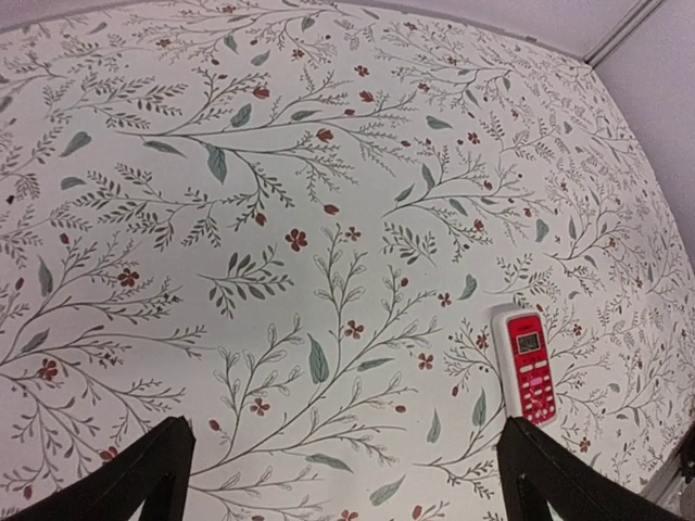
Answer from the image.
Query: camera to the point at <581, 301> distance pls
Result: 0.348 m
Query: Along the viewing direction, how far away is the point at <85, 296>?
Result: 0.214 m
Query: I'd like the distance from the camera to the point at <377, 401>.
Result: 0.251 m
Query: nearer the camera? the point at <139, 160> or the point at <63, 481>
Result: the point at <63, 481>
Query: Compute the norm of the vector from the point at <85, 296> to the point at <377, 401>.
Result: 0.221 m
